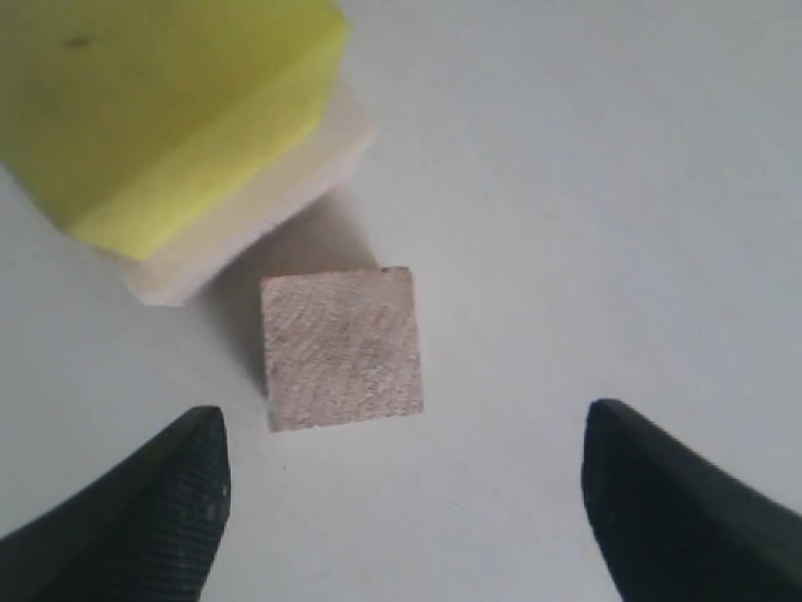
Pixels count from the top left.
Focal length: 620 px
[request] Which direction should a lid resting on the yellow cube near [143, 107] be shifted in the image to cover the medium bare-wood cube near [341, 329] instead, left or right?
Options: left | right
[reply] right
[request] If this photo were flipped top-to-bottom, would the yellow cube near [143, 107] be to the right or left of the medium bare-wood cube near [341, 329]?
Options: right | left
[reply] left
